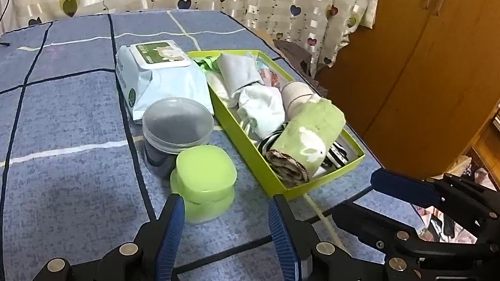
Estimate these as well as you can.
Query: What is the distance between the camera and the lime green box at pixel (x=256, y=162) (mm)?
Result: 271 mm
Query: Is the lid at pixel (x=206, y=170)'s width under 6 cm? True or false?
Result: True
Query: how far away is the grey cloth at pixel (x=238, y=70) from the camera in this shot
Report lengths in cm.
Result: 33 cm
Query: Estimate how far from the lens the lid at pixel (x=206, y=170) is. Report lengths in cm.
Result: 20 cm
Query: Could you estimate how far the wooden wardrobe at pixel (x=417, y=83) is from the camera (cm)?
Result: 75 cm
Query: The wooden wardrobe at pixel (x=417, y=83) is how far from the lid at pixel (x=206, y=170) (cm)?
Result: 98 cm
